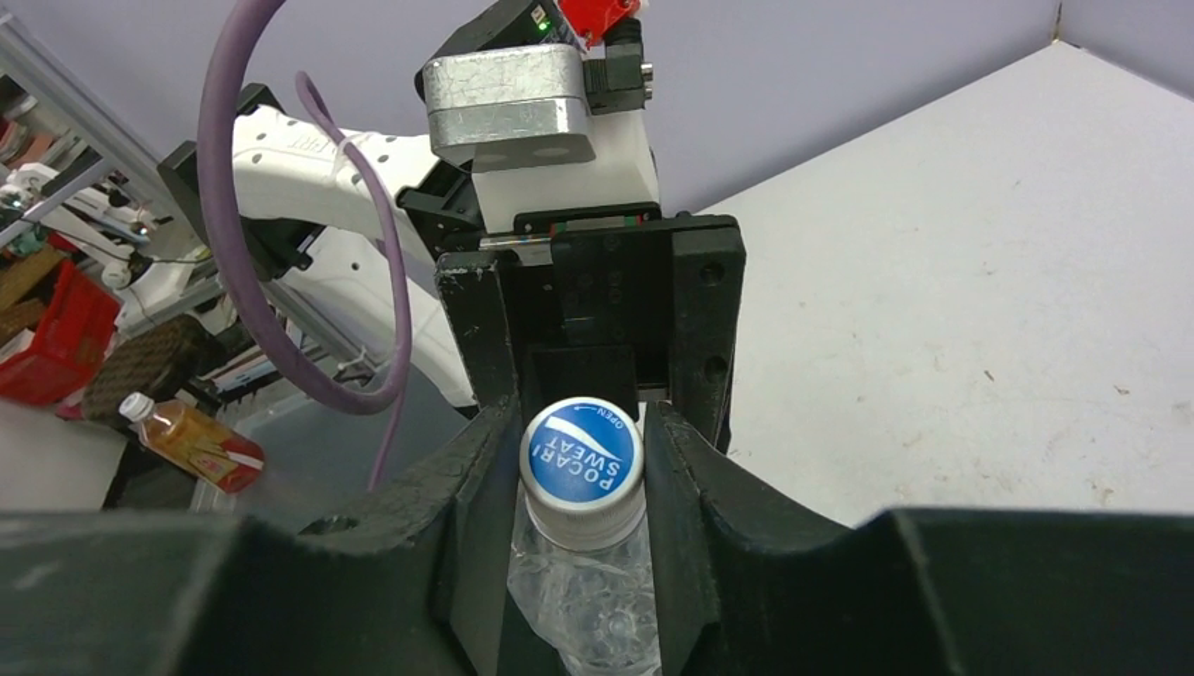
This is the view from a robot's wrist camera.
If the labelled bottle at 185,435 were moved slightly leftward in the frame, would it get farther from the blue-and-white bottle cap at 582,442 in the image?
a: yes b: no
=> a
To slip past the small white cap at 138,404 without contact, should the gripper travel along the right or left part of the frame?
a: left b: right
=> b
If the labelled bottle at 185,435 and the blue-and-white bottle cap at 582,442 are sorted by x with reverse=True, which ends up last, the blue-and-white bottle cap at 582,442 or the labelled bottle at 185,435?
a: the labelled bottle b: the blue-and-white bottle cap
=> a
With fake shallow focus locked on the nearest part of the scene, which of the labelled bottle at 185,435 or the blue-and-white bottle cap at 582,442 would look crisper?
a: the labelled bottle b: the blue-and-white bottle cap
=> b
